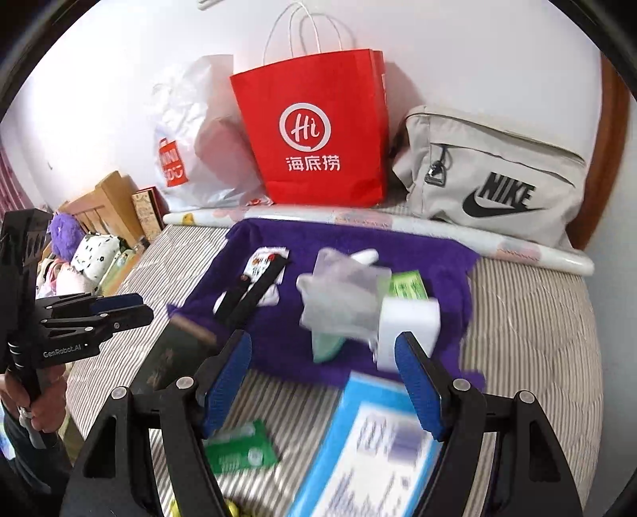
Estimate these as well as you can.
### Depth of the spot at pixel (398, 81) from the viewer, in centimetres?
around 32.1 centimetres

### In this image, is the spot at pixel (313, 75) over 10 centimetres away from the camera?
yes

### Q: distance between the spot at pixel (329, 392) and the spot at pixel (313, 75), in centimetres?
around 40.5 centimetres

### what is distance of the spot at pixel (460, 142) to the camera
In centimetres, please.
around 27.3 centimetres

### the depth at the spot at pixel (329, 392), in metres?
around 0.236 metres

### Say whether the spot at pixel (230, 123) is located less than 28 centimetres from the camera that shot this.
no

